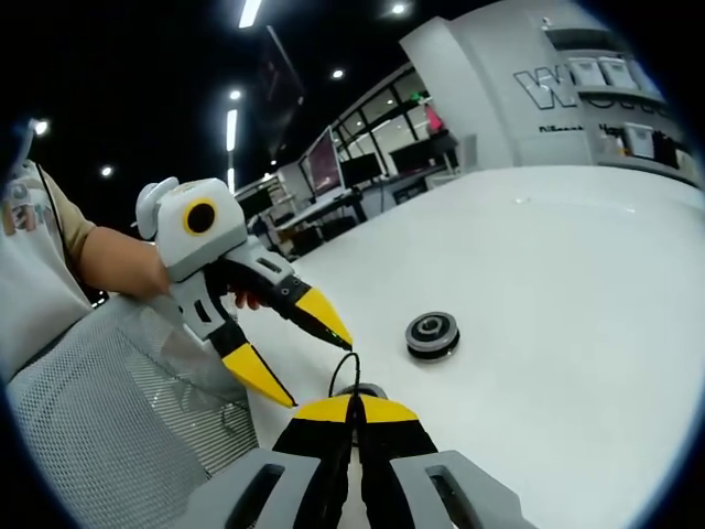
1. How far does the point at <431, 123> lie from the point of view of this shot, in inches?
79.3 inches from the camera.
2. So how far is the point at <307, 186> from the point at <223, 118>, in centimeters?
I get 242.6 centimeters.
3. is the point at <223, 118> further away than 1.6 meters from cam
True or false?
true
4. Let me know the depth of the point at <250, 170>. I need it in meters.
It's 4.119 meters away.
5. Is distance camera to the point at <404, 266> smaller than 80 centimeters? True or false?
true
